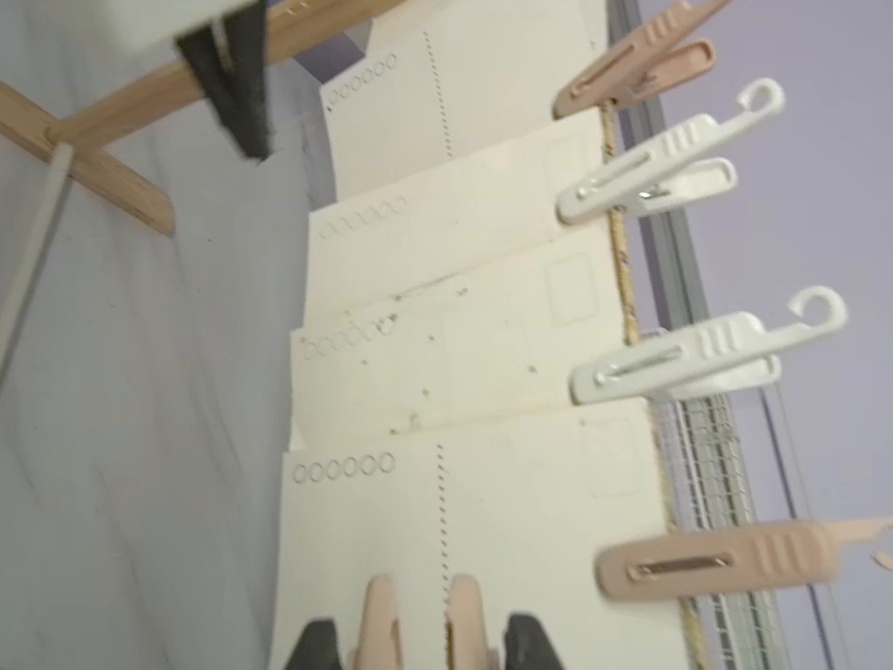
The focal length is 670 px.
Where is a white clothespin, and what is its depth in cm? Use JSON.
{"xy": [668, 174], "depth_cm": 22.3}
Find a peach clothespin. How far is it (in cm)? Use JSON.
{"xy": [641, 67], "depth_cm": 24.1}
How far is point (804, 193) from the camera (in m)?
0.605
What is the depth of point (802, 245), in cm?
59.2
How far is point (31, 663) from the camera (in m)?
0.428
